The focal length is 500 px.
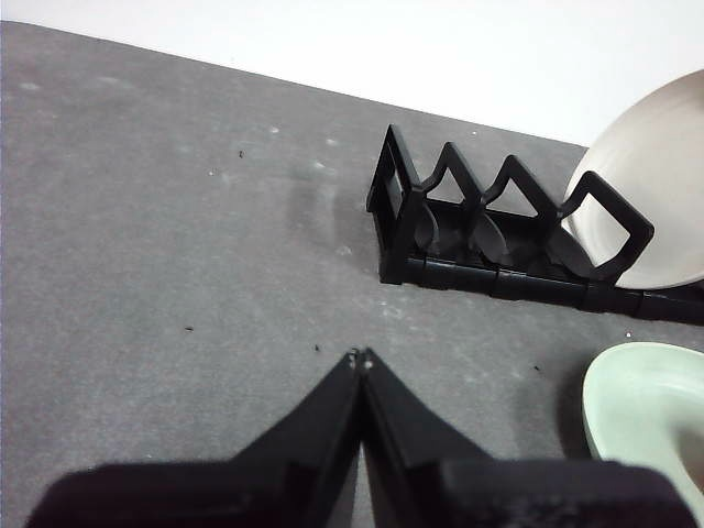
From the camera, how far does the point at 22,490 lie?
0.642ft

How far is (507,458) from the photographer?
0.264 meters

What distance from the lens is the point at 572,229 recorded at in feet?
1.558

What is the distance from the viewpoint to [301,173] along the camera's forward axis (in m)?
0.480

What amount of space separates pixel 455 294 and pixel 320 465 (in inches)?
12.11

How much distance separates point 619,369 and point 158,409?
0.272 m

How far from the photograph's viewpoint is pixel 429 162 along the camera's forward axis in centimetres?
58.6

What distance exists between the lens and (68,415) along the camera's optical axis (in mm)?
225

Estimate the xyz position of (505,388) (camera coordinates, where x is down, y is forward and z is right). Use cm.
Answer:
(7.6, 30.5, 8.9)

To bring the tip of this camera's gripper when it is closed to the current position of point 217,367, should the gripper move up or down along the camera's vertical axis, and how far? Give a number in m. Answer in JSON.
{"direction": "down", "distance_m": 0.028}

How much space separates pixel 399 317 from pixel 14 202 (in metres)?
0.271

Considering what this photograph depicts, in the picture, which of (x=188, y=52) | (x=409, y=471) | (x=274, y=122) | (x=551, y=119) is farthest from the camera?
(x=551, y=119)

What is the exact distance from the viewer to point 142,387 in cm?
24.6

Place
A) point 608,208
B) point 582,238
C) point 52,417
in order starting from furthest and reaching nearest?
1. point 582,238
2. point 608,208
3. point 52,417

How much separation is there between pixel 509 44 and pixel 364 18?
0.675ft

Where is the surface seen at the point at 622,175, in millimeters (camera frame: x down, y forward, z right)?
(-83, 466, 243)

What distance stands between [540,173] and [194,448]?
559 mm

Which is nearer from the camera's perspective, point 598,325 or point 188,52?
point 598,325

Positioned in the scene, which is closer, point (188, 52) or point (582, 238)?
point (582, 238)

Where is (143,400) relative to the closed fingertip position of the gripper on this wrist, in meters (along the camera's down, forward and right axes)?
(0.038, 0.107, -0.103)

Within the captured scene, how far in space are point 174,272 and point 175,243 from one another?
0.033m

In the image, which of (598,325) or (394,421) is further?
(598,325)

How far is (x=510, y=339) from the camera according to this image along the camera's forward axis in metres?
0.347

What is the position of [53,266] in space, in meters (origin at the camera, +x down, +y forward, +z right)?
(0.001, 0.298, -0.182)

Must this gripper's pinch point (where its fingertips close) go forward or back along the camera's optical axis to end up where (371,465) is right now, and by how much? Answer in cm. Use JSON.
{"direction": "back", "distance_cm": 2.5}

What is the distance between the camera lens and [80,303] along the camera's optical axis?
0.919ft

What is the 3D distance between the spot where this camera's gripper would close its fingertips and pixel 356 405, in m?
0.021
